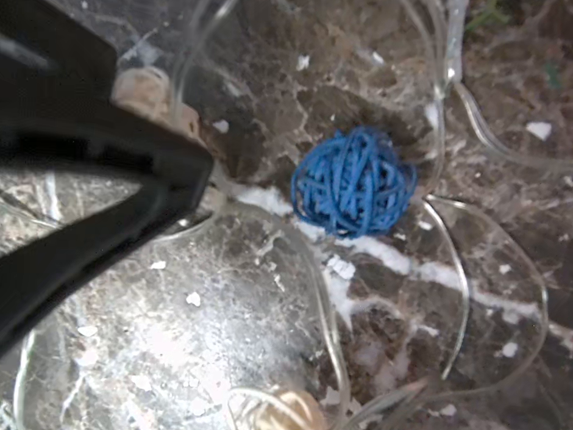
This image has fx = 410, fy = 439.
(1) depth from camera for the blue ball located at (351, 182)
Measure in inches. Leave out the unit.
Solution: 4.3
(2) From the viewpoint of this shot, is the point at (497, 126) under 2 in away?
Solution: No.
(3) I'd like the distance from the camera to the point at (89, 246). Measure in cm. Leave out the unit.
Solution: 8.0
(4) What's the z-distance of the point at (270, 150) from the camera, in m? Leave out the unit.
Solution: 0.134
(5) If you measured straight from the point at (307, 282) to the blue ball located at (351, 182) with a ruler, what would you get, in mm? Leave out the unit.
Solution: 36
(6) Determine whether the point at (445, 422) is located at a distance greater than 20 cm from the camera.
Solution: No.
